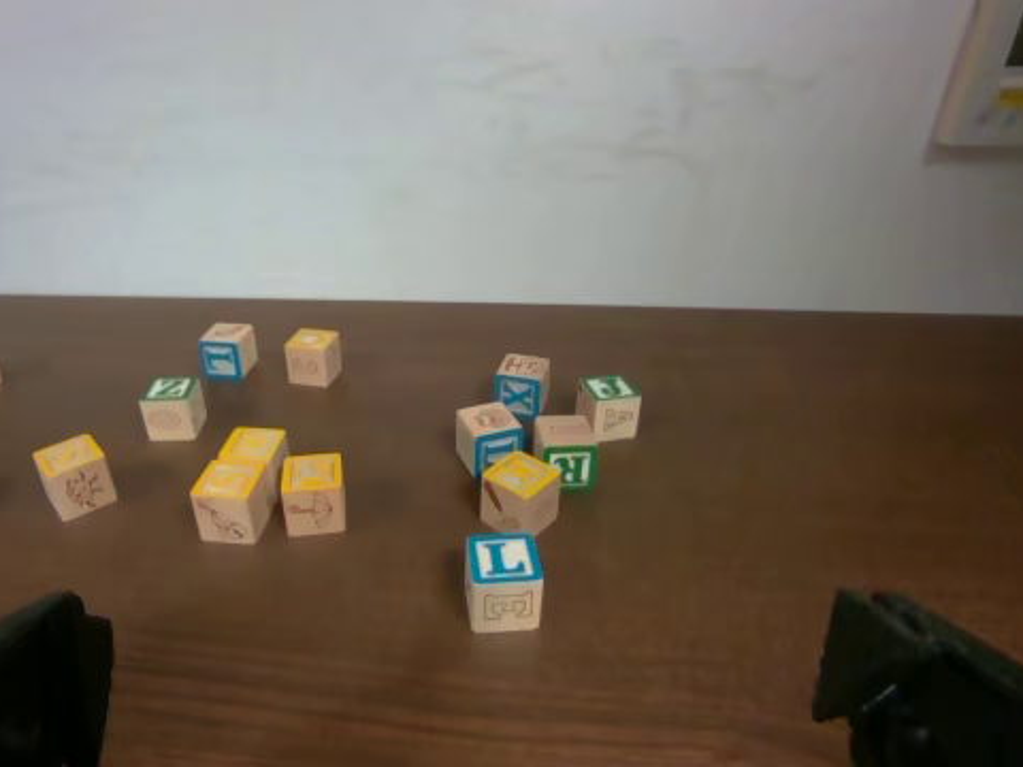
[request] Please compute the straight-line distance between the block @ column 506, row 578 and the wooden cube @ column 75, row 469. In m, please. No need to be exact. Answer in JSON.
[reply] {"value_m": 0.24}
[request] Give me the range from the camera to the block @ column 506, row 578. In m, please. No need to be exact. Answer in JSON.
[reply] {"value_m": 0.29}
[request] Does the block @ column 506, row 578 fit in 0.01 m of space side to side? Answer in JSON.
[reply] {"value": false}
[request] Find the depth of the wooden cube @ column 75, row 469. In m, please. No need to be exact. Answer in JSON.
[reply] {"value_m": 0.37}
